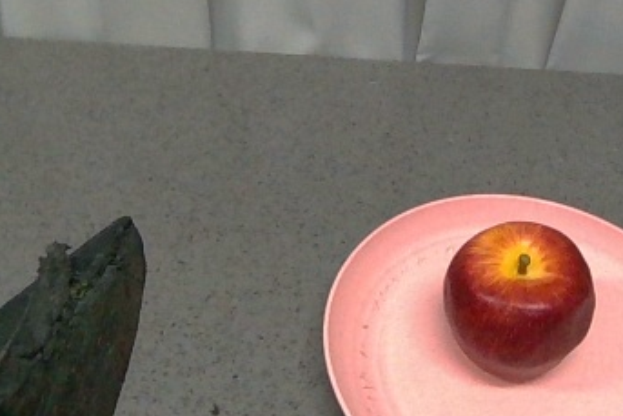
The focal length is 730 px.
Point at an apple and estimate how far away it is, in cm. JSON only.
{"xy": [520, 284], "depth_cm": 37.1}
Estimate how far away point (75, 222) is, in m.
0.500
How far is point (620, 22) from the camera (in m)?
0.671
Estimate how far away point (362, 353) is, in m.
0.405
